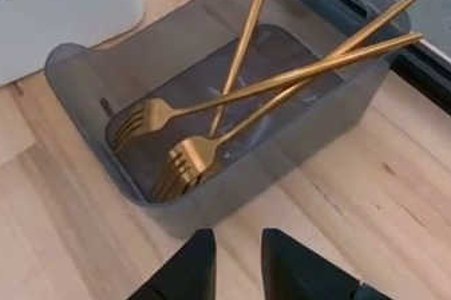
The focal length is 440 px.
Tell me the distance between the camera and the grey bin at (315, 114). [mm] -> about 247 millimeters
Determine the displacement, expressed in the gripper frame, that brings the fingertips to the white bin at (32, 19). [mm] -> left by 140 millimeters, then up by 48 millimeters, then forward by 253 millimeters
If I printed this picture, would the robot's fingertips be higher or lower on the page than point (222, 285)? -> higher
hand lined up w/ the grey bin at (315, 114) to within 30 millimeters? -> no
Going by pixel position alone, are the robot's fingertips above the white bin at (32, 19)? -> no
